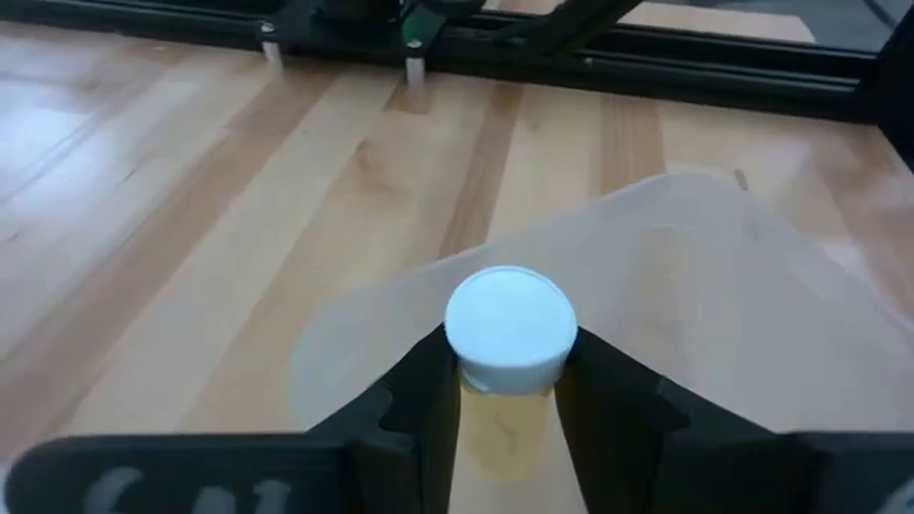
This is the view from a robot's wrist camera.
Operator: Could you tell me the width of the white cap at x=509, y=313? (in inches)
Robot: 1.0 inches
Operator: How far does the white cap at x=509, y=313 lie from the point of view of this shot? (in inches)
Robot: 3.7 inches
